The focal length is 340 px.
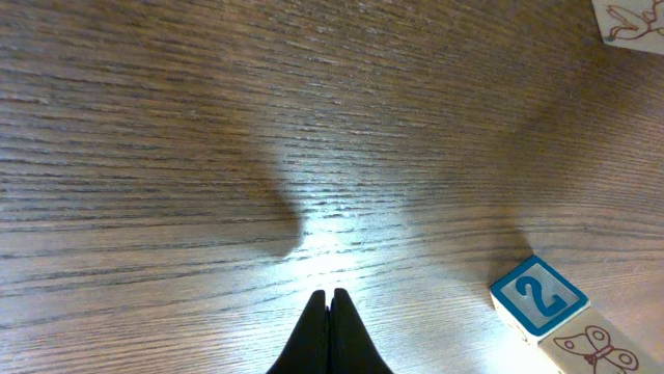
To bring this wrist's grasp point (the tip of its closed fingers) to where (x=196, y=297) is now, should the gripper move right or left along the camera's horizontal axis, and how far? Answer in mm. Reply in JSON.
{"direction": "left", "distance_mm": 39}

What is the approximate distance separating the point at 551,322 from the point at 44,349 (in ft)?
0.603

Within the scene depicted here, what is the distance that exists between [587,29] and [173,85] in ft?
0.395

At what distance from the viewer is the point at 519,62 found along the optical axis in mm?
100

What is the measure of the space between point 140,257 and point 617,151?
7.51 inches

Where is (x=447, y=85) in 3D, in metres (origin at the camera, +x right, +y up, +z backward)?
(0.032, 0.028, -0.094)

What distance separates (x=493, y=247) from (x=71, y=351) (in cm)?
15.5

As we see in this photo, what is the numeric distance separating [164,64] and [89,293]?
0.197ft

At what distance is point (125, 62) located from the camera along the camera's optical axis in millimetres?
62

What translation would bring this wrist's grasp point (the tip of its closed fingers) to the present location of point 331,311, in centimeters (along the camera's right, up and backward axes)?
(0.1, 0.5, 1.6)

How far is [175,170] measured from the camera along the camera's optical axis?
0.249 ft

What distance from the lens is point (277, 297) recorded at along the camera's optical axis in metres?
0.111

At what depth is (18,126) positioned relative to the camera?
0.060 meters

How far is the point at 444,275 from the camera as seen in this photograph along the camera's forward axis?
0.145 m

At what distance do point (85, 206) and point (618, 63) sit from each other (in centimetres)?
16.9

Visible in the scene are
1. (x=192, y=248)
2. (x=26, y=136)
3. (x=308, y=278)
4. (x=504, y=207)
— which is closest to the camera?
(x=26, y=136)

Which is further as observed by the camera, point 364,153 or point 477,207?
point 477,207

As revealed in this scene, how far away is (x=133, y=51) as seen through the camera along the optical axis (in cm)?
6.1

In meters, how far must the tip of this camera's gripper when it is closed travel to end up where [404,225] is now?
0.040

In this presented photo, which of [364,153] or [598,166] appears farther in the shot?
[598,166]

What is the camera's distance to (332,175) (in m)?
0.094

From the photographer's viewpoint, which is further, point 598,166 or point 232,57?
point 598,166

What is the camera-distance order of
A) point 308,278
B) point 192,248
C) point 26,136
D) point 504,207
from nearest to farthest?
1. point 26,136
2. point 192,248
3. point 308,278
4. point 504,207

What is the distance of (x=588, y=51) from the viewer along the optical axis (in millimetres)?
109

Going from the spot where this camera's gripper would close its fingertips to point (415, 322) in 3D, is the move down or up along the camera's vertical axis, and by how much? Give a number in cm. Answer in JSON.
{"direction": "down", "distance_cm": 2.9}

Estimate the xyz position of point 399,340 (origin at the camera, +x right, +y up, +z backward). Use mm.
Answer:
(32, -73, -160)

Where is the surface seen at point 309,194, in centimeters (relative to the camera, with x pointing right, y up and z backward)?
(-0.6, -0.2, -9.4)
